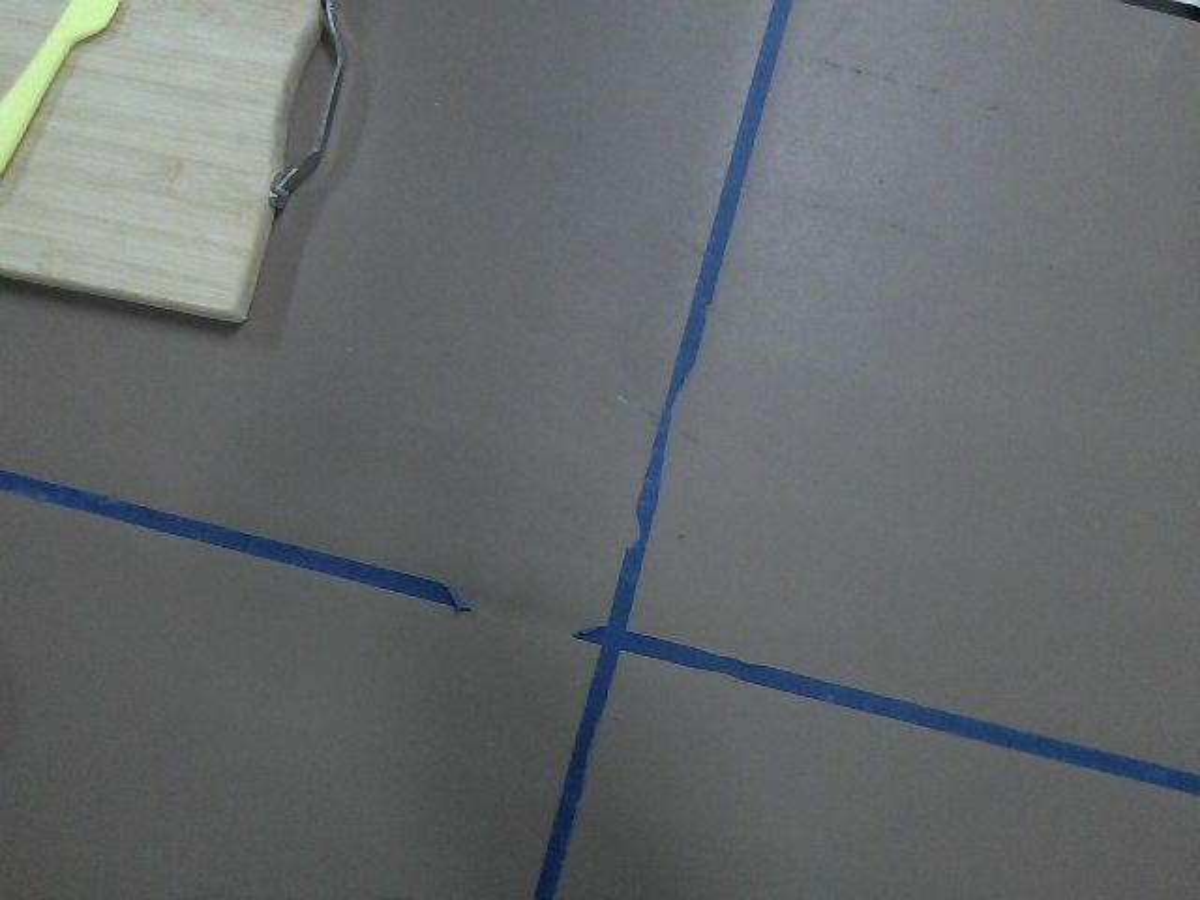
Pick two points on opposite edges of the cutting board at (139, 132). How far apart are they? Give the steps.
Actual span: about 12.4 cm
Edges: (41, 108), (279, 167)
Span in pixels = sqrt((279 - 41)^2 + (167 - 108)^2) = 245 px
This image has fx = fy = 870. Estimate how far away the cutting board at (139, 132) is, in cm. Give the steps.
Depth = focal length * actual span / span in pixels = 870 * 12.4 / 245 = 44.0 cm
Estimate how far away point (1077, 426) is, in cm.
45.0
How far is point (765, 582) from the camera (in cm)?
43.7
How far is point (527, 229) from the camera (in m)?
0.453
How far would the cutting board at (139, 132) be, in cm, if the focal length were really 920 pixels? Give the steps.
Depth = focal length * actual span / span in pixels = 920 * 12.4 / 245 = 46.6 cm
